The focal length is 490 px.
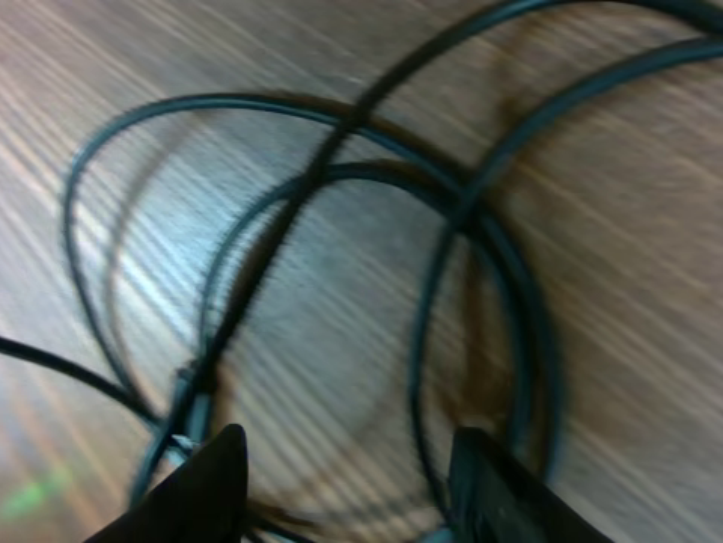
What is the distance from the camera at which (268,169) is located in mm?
123

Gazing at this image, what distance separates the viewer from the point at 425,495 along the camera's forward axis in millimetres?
116

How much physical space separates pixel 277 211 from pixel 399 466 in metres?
0.07

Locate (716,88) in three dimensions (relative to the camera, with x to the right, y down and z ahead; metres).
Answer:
(0.058, -0.030, 0.079)

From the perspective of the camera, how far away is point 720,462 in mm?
87

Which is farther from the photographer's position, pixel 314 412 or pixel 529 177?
pixel 314 412

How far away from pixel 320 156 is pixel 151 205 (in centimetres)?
6.1

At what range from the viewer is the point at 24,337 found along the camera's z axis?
0.622 ft

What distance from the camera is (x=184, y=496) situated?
0.06 meters

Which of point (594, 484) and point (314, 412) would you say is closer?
point (594, 484)

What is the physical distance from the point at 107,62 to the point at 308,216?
0.08 metres

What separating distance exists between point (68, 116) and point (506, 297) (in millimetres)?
148

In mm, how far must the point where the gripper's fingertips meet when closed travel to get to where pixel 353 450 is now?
31

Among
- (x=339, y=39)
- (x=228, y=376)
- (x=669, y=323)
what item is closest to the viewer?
(x=669, y=323)

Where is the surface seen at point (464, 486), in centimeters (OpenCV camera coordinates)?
(1.9, 4.0, 9.1)

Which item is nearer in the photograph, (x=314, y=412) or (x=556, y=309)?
(x=556, y=309)

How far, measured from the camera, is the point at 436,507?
0.376ft

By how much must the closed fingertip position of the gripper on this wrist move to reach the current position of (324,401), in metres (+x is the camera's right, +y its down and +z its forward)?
(-0.008, -0.001, 0.031)

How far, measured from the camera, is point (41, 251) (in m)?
0.17

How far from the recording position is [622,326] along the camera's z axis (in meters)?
0.09

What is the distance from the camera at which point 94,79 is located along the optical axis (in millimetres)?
149

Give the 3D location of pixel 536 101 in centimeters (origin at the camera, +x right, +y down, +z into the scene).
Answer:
(3.3, -3.2, 9.2)

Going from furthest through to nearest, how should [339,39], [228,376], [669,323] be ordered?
[228,376] → [339,39] → [669,323]

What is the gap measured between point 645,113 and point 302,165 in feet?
0.24

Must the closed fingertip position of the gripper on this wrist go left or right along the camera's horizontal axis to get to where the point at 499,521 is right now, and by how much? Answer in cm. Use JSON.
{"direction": "right", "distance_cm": 2.1}

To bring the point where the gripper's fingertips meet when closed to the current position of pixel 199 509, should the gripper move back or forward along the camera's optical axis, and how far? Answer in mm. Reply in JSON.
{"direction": "back", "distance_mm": 29}
